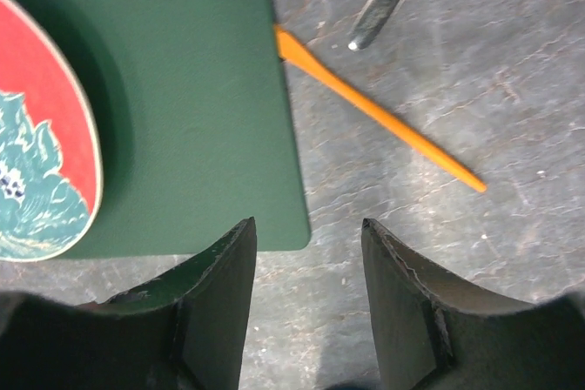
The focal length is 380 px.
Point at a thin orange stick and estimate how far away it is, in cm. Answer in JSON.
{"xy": [294, 52], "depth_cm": 22.5}
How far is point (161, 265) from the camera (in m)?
0.313
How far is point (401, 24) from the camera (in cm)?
21.1
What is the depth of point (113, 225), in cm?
30.3
